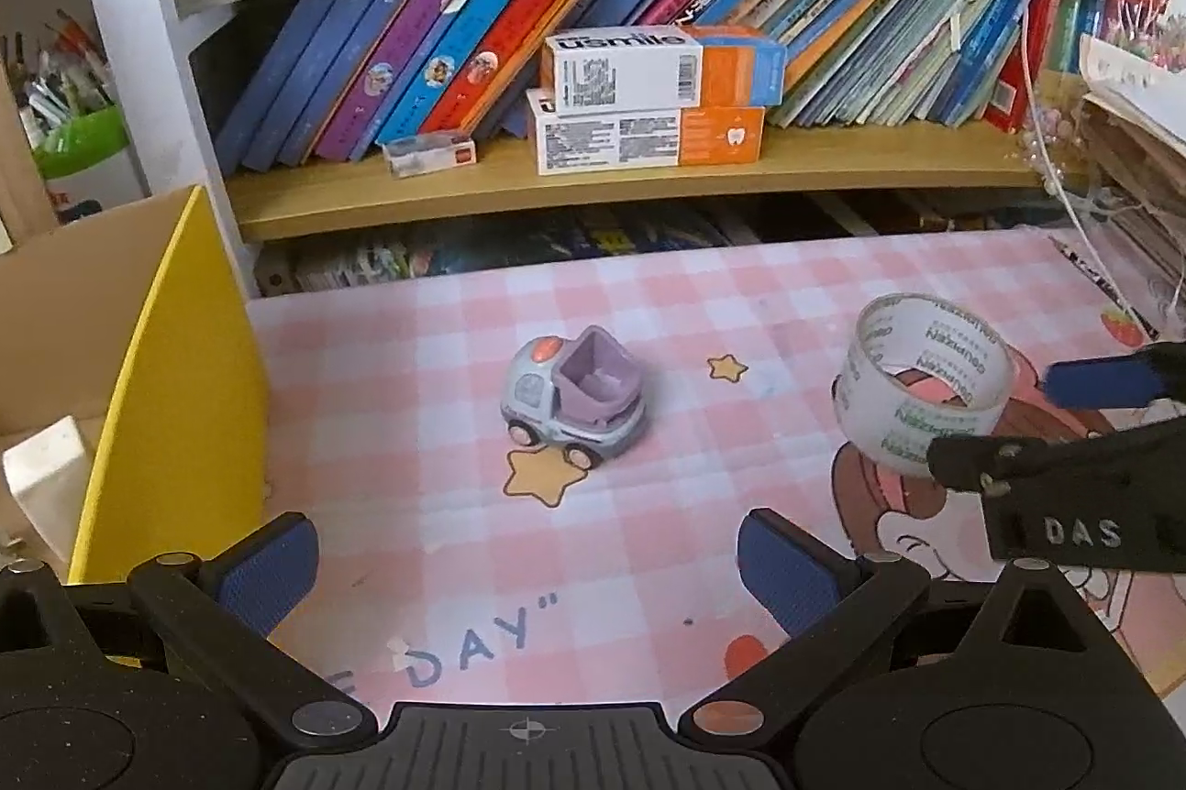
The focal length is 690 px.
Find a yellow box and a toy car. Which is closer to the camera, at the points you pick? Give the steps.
Yellow box: pixel (182, 362), depth ~ 21.5 cm
Toy car: pixel (576, 399), depth ~ 27.3 cm
Depths: 21.5 < 27.3
Closer to the camera: yellow box
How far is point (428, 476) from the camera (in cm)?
29.2
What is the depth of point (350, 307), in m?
0.39
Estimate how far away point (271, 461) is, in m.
0.30
